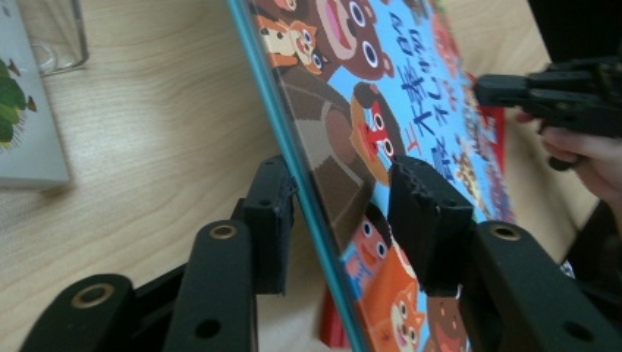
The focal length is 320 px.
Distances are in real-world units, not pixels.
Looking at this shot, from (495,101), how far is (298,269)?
22.6cm

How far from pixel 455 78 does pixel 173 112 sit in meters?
0.22

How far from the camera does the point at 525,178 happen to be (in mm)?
346

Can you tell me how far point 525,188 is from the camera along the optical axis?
34.3cm

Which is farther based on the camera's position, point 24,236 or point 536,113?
point 536,113

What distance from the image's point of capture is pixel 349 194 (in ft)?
0.37

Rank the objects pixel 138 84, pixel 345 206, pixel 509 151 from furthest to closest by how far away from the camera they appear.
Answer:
pixel 509 151
pixel 138 84
pixel 345 206

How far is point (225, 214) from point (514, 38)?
40.1 centimetres

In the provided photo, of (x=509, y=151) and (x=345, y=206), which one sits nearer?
(x=345, y=206)

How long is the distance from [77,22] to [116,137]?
60 millimetres

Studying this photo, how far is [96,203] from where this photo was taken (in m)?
0.15

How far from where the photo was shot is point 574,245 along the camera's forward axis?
0.38 metres

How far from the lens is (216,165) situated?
0.597 feet

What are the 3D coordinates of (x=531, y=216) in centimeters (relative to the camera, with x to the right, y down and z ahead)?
(23.8, 4.4, 34.2)

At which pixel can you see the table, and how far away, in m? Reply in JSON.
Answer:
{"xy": [160, 110], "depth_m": 0.171}

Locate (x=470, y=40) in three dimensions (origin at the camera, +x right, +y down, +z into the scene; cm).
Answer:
(16.7, -14.3, 33.2)

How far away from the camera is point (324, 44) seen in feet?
0.46

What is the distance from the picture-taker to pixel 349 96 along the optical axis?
144mm
